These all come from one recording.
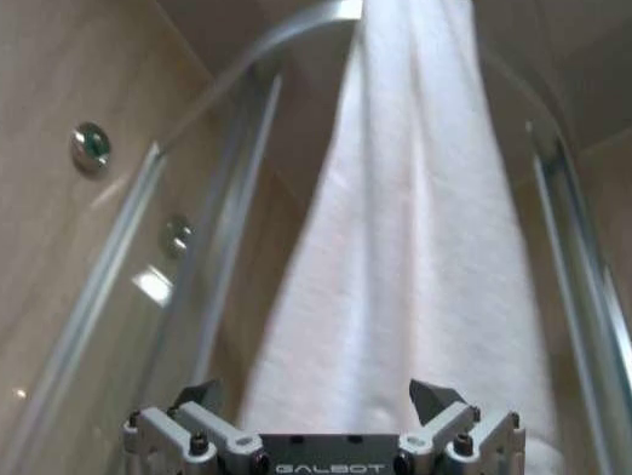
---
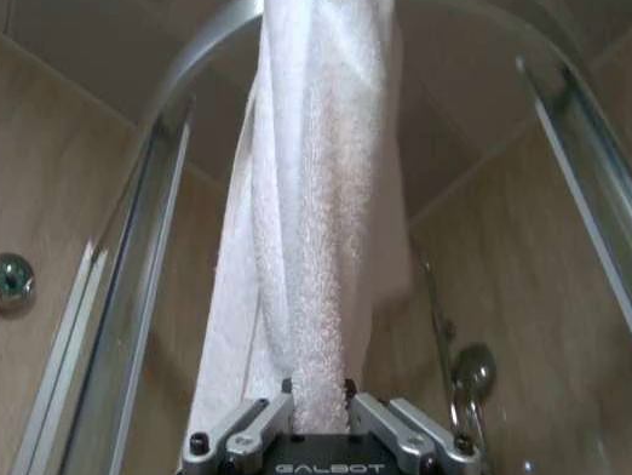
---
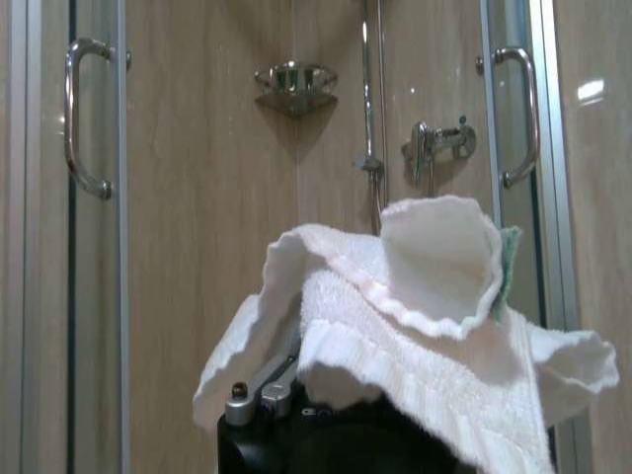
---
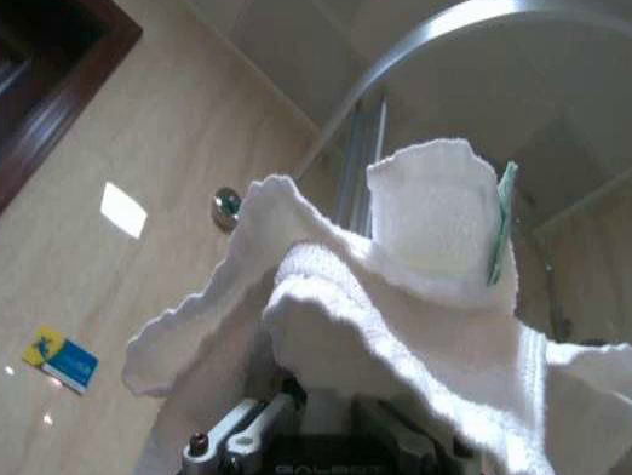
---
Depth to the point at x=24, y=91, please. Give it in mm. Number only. 955
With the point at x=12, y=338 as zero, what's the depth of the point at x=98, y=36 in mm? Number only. 399
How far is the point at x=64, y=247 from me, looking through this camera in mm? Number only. 789
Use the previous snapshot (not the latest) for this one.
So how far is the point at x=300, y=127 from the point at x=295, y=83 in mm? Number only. 105
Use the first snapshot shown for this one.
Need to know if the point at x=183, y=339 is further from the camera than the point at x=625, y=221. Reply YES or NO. NO.
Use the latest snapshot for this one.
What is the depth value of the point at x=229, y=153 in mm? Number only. 1171
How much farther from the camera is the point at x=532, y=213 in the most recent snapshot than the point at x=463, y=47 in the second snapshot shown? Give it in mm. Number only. 421
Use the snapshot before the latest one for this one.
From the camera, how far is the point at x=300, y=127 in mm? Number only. 906
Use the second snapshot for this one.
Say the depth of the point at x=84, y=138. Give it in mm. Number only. 982
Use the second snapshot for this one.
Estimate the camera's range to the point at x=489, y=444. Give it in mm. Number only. 899
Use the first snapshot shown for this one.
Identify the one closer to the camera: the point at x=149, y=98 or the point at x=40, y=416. point at x=40, y=416
